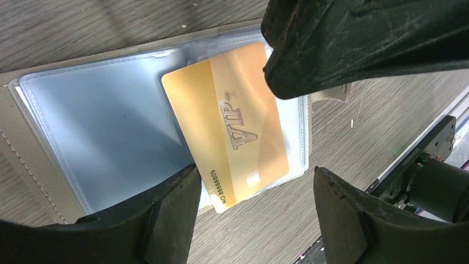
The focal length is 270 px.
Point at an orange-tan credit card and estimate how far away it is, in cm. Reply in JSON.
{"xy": [221, 99], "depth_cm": 13.0}
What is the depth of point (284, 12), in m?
0.088
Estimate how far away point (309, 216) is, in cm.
24.4
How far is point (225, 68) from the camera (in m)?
0.126
